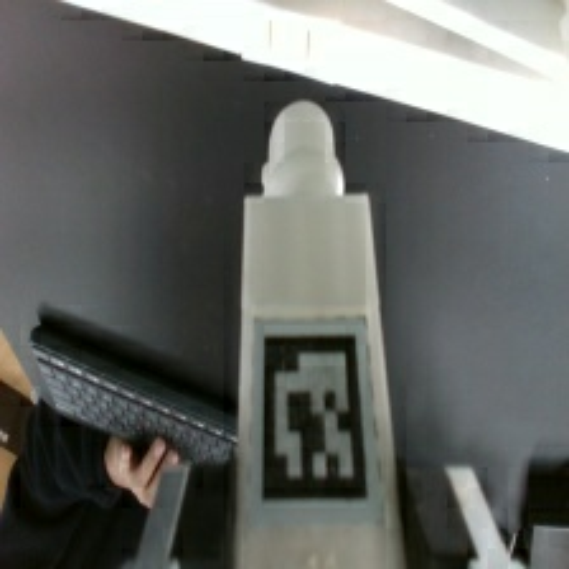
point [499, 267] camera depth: 30 centimetres
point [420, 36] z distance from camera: 19 centimetres
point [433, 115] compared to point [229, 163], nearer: point [433, 115]
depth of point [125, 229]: 36 centimetres
